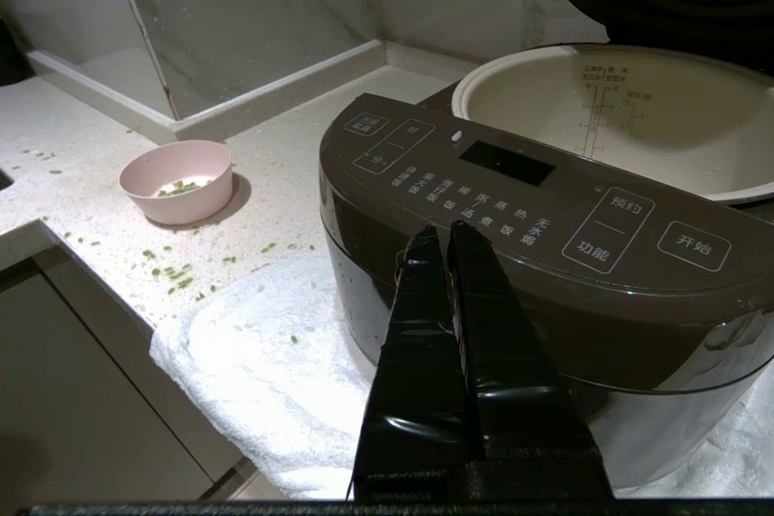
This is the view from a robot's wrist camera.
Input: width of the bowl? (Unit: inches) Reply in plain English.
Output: The estimated width of the bowl is 4.8 inches.
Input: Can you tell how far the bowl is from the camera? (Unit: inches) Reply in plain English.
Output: The depth of the bowl is 18.6 inches.
